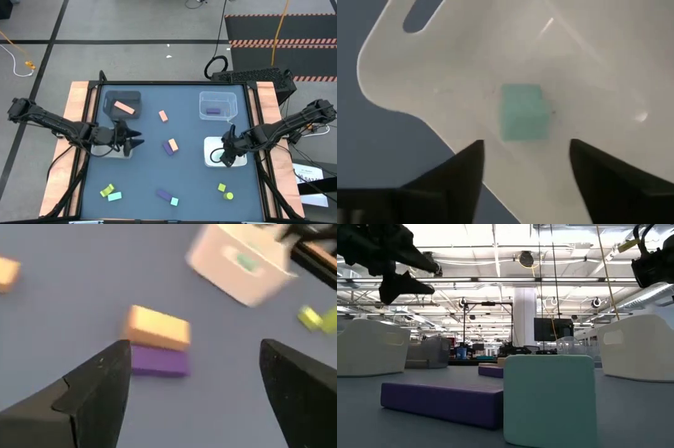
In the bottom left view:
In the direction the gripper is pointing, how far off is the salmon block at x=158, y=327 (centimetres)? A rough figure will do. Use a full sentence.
The approach-axis offset between the TCP and the salmon block at x=158, y=327 is 17 cm.
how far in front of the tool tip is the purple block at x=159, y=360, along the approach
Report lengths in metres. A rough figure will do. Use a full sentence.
Along the tool axis, the purple block at x=159, y=360 sits beyond the tool tip by 0.15 m.
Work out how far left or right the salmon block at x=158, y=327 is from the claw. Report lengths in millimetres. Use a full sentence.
The lateral shift required before the jaws line up with the salmon block at x=158, y=327 is 18 mm to the left.
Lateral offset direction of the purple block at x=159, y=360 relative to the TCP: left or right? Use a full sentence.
With respect to the fingers, the purple block at x=159, y=360 is located on the left.
